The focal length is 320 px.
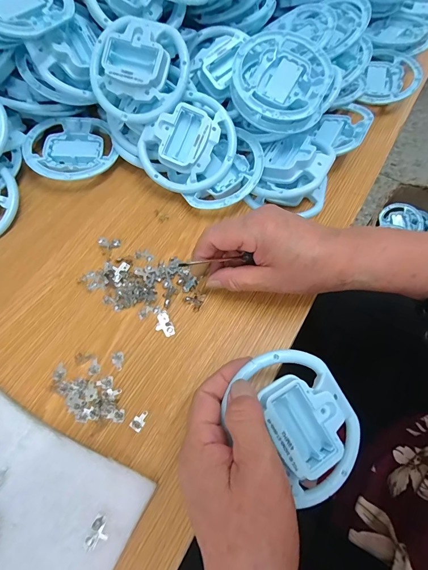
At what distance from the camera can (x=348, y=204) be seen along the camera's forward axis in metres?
0.375

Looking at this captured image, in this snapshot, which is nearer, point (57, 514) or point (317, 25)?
point (57, 514)

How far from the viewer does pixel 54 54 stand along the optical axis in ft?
1.084

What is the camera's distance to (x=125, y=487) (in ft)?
0.763

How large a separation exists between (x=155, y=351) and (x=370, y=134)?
0.401 metres

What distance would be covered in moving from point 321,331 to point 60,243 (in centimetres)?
36.1

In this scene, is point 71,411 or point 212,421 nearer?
point 212,421

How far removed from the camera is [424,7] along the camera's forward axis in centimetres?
50.5

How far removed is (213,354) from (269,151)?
230mm

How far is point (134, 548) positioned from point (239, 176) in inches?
13.23

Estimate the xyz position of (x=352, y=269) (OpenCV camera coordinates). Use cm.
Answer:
(11.0, -1.2, 25.7)

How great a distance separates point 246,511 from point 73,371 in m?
0.181

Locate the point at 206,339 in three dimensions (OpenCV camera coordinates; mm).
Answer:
(-7, 49, 293)

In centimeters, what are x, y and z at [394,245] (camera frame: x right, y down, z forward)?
(14.6, -3.2, 26.3)

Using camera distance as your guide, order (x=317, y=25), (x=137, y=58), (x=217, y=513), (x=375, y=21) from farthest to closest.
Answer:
(x=375, y=21) → (x=317, y=25) → (x=137, y=58) → (x=217, y=513)

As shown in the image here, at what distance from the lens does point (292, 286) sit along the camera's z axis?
0.266m

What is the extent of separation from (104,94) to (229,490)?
1.230 ft

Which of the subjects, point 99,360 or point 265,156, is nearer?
point 99,360

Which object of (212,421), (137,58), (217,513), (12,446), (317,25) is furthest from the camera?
(317,25)

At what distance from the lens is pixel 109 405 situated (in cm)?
26.5

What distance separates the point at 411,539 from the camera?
0.756ft

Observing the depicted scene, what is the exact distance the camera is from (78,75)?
34.4 centimetres

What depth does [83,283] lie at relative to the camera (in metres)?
0.315
